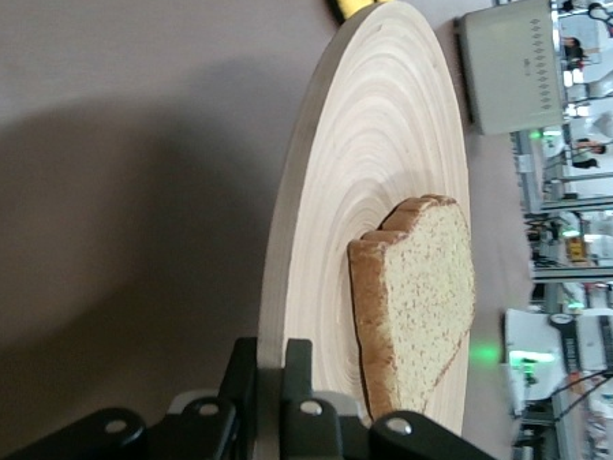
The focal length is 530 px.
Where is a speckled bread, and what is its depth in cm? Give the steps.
Pixel: (411, 266)
Opposite edges: (403, 202), (426, 402)
Size in pixels = sqrt((426 - 403)^2 + (402 - 202)^2) = 201 px
Physical size: about 11.0 cm
Depth = focal length * physical size / size in pixels = 530 * 11.0 / 201 = 29.0 cm
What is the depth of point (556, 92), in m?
0.964
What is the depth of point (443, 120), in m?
0.326
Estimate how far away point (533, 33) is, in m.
0.953
